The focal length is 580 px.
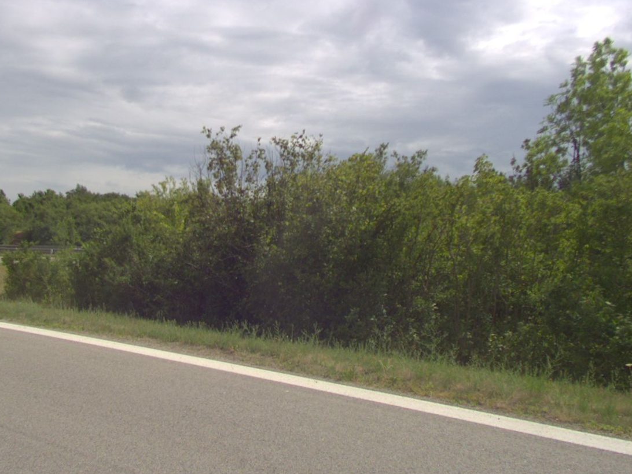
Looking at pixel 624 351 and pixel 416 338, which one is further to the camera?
pixel 416 338

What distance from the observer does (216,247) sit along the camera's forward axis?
1381 cm

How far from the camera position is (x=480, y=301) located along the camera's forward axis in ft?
40.1

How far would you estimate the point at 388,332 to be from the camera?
12.6m

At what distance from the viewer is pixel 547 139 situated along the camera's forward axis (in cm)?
1880

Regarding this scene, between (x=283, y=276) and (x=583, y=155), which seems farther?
(x=583, y=155)

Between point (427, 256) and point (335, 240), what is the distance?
2260mm

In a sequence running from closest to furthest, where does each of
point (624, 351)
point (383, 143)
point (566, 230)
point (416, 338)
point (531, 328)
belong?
point (624, 351)
point (531, 328)
point (416, 338)
point (566, 230)
point (383, 143)

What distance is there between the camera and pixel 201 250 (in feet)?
44.9

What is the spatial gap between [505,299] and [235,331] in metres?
5.82

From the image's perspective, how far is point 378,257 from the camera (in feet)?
39.9

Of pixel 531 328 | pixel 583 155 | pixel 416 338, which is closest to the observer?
pixel 531 328

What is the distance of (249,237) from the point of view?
44.9 ft

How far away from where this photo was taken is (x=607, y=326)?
10.4 metres

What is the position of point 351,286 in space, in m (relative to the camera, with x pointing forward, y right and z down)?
(12.00, 0.69, 0.96)

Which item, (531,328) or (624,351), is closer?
(624,351)

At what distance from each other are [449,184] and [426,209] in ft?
3.71

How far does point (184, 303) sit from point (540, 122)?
37.3ft

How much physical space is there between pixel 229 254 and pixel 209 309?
1.45 meters

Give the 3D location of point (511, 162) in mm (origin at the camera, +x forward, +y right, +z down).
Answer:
(17415, 5403, -2027)

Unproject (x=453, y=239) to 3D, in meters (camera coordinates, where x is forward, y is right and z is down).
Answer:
(11.91, 2.62, 0.04)

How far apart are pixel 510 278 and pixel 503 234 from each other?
0.91m

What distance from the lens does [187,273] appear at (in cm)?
1500
